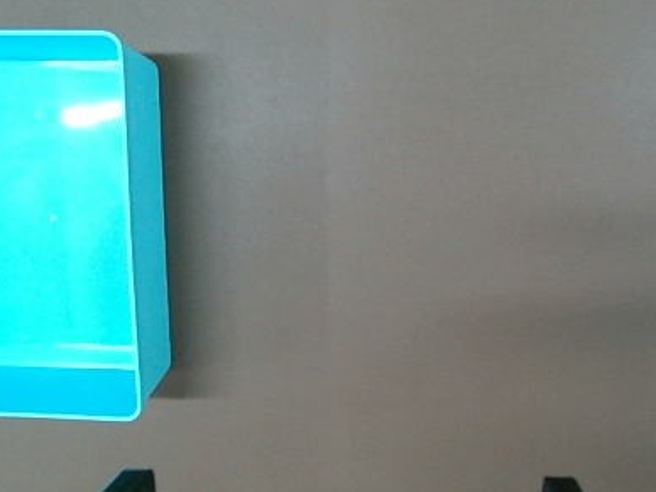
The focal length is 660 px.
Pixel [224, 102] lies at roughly 63 centimeters from the camera.
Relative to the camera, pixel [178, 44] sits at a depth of 62 centimeters.
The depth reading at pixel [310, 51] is 61 centimeters.
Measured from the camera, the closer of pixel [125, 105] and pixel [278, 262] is pixel [125, 105].
